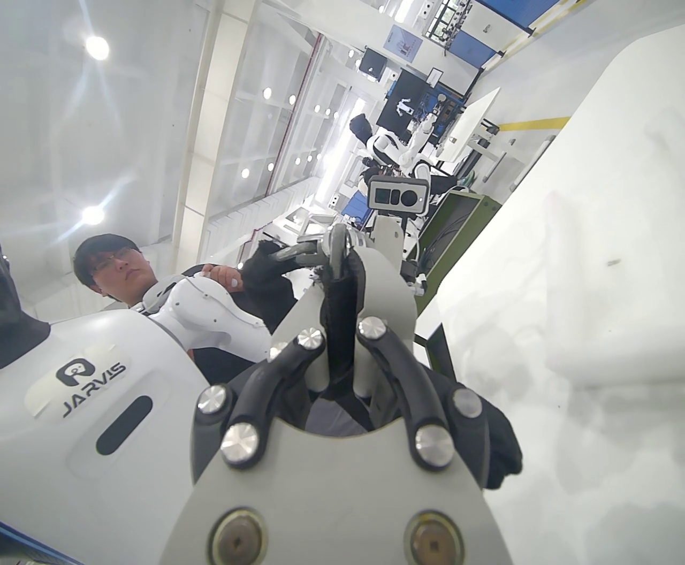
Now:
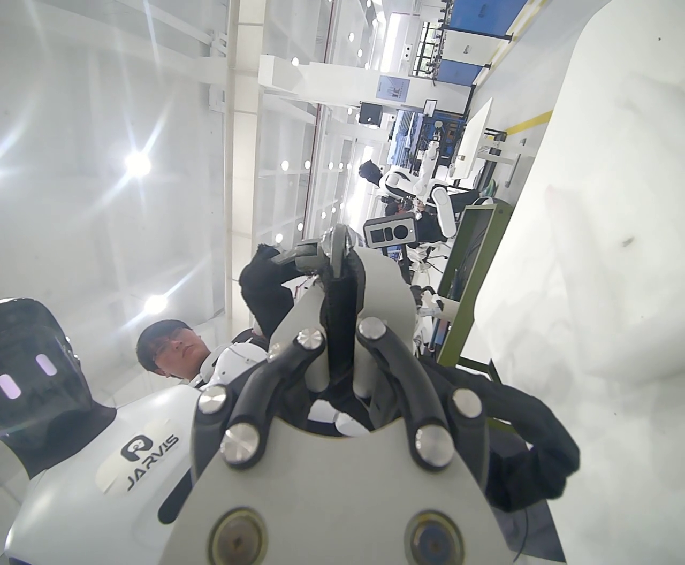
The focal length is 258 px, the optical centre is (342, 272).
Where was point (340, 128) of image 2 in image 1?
[336, 69]
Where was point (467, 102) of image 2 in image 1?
[470, 84]
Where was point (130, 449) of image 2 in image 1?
[68, 373]
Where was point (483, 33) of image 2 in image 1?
[507, 18]
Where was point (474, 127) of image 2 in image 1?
[473, 113]
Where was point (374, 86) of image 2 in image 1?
[384, 35]
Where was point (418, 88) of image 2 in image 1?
[428, 52]
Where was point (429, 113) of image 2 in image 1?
[432, 83]
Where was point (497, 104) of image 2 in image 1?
[502, 96]
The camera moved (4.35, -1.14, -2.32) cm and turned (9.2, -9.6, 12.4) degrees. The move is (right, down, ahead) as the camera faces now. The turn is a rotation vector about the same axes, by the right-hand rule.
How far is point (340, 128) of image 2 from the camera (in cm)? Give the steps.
Match in image 1: (336, 69)
Lens distortion: too large to triangulate
Depth: about 582.2 cm
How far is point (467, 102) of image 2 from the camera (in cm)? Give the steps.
Match in image 1: (470, 84)
Lens distortion: too large to triangulate
Depth: about 478.8 cm
